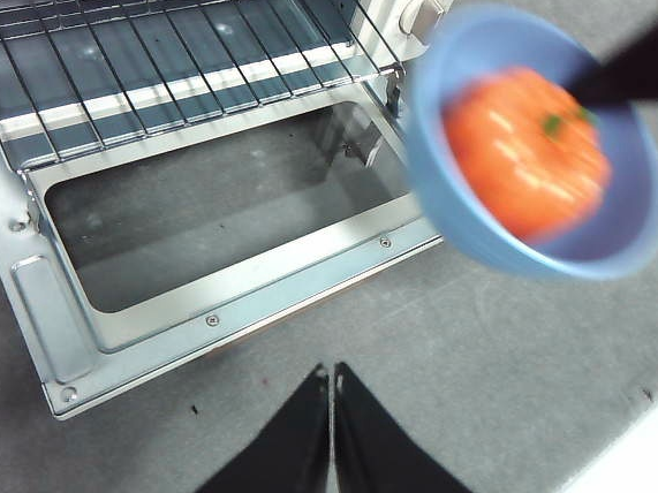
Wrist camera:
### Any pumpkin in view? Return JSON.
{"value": true}

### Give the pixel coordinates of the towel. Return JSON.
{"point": null}

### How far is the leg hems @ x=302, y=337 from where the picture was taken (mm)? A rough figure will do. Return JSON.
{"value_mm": null}

